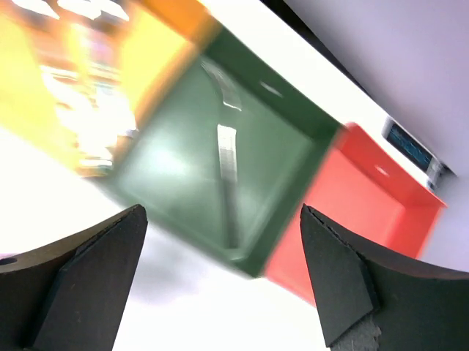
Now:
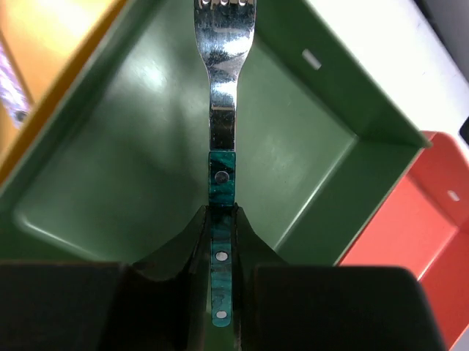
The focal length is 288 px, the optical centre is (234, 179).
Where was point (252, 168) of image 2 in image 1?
[246, 157]
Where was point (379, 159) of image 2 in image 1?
[322, 143]
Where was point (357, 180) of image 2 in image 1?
[312, 158]
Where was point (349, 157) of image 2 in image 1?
[307, 150]
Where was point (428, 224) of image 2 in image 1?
[378, 200]
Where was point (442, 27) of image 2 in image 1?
[352, 76]
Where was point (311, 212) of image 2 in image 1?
[288, 185]
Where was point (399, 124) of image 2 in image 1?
[324, 117]
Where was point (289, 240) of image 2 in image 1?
[276, 204]
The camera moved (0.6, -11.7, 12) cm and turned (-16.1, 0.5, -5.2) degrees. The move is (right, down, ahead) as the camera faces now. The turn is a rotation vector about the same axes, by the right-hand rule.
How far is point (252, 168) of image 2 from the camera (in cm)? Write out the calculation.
Same point in image 1: (246, 157)
Lens distortion: small
Without the rotation = (246, 157) rotated by (16.1, -0.5, 5.2) degrees = (250, 73)
Shift in y = 73 − 168 = -95 px
Pixels from centre = 73 − 179 = -106 px
Depth = (focal length × move down − pixels from centre × move ahead) ÷ shift = (288 × (-11.7) − (-106) × 12) ÷ (-95) = (-3369.6 − (-1272)) ÷ (-95) = -2097.6 ÷ (-95) = 22.1 cm
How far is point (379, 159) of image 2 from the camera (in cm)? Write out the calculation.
Same point in image 1: (322, 143)
Lens distortion: small
Without the rotation = (322, 143) rotated by (16.1, -0.5, 5.2) degrees = (333, 65)
Shift in y = 65 − 159 = -94 px
Pixels from centre = 65 − 179 = -114 px
Depth = (focal length × move down − pixels from centre × move ahead) ÷ shift = (288 × (-11.7) − (-114) × 12) ÷ (-94) = (-3369.6 − (-1368)) ÷ (-94) = -2001.6 ÷ (-94) = 21.3 cm
